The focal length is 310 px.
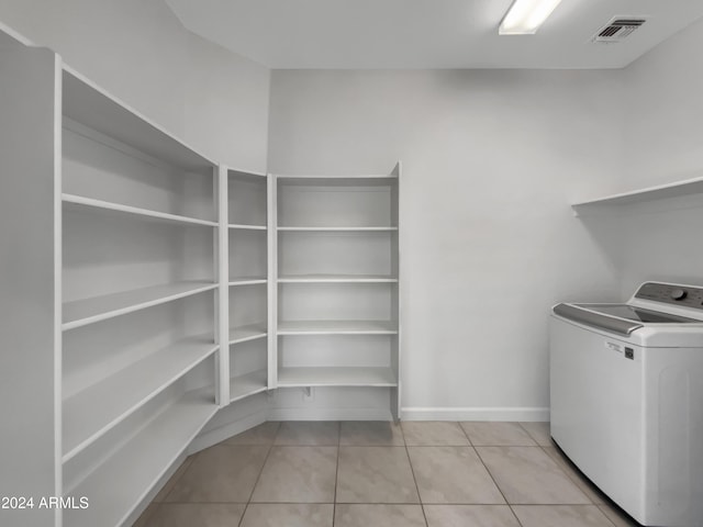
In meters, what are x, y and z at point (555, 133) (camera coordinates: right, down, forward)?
(1.61, -1.03, 2.47)

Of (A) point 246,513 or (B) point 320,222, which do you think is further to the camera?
(B) point 320,222

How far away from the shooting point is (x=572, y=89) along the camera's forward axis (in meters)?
2.46

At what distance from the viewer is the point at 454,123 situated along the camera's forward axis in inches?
97.2

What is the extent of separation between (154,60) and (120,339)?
155 centimetres

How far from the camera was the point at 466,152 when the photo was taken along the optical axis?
2.48m

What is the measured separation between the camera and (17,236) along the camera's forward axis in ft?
2.78

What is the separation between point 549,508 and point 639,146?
2513mm

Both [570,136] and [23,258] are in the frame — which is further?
[570,136]

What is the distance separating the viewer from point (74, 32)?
1.29 meters

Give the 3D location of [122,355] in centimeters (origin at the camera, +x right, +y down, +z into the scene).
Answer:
(-112, 45, 153)

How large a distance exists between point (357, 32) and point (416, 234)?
56.4 inches

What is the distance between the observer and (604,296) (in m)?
2.48

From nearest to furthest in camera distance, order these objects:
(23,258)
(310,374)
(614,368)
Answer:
(23,258)
(614,368)
(310,374)

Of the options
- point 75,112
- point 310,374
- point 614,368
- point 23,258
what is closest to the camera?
point 23,258

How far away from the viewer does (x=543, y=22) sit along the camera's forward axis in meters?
1.92

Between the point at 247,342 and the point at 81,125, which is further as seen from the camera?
the point at 247,342

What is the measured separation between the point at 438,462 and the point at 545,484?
1.99ft

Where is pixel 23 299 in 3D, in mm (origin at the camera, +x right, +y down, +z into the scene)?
(-896, 98, 853)

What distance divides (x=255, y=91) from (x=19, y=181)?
6.16ft

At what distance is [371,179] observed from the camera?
2.17 metres

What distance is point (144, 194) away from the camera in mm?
1698

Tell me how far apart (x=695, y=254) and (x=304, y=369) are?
105 inches
